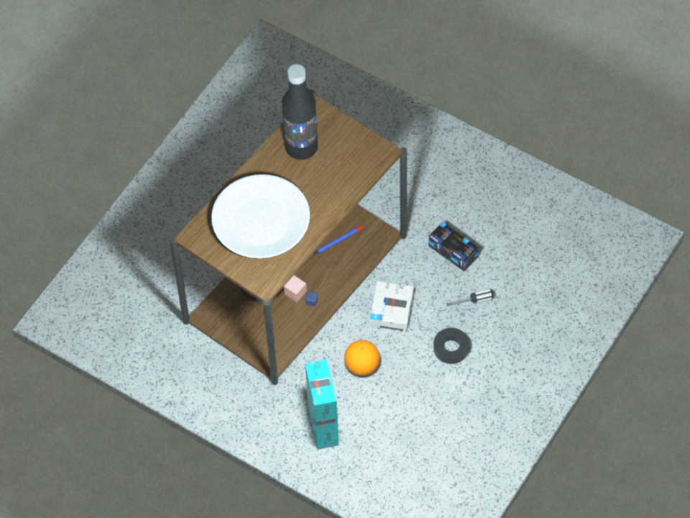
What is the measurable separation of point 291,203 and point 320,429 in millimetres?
408

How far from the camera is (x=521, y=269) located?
14.441 ft

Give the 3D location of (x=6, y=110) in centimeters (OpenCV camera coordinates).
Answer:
(-83.6, -36.6, 573.3)

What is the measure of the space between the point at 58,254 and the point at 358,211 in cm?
127.0

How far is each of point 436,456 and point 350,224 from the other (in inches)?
20.24

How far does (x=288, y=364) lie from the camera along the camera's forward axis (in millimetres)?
4299

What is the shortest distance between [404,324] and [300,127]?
1.501ft

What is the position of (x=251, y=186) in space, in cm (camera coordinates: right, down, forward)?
(-16.6, -12.9, 413.9)

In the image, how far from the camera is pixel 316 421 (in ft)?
13.519

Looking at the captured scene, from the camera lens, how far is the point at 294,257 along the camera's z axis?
4.079 metres

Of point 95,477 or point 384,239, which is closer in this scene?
point 384,239

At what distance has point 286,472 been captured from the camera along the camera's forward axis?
13.759 ft

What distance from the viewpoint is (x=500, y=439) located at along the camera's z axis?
166.08 inches

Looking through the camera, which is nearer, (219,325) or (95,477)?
(219,325)

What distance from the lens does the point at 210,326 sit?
434.1cm

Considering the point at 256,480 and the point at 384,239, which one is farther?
the point at 256,480

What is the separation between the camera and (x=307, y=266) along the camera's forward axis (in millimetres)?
4404

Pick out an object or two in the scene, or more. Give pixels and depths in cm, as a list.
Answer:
- box [392,306]: 433.2 cm
